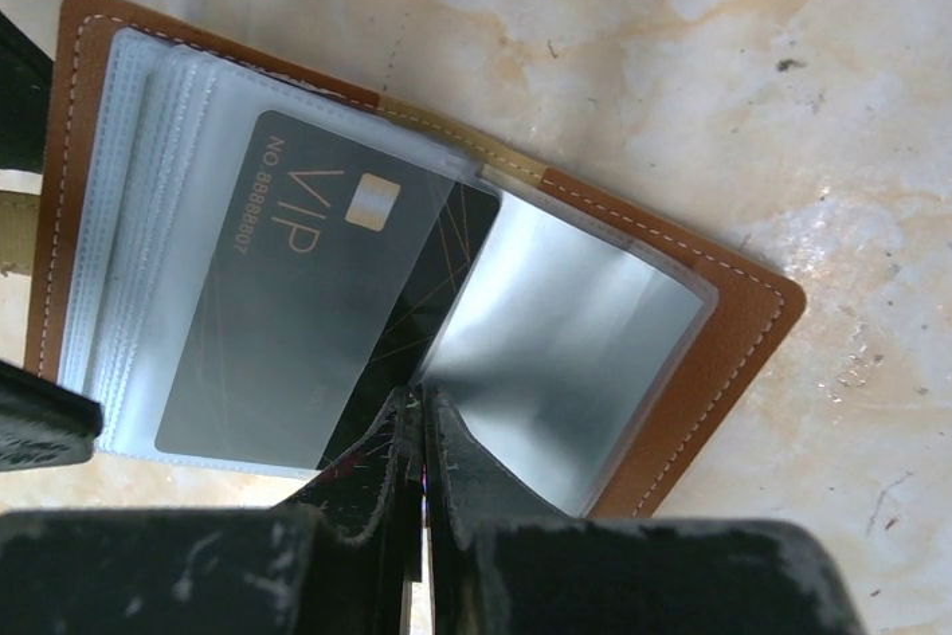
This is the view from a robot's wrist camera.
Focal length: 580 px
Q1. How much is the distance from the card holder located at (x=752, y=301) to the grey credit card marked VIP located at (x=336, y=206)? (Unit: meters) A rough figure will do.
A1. About 0.09 meters.

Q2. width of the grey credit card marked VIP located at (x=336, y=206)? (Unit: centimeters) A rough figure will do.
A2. About 4 centimeters.

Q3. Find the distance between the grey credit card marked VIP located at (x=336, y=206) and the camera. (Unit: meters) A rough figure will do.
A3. About 0.12 meters.

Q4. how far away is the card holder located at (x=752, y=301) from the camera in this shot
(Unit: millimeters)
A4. About 120 millimeters.

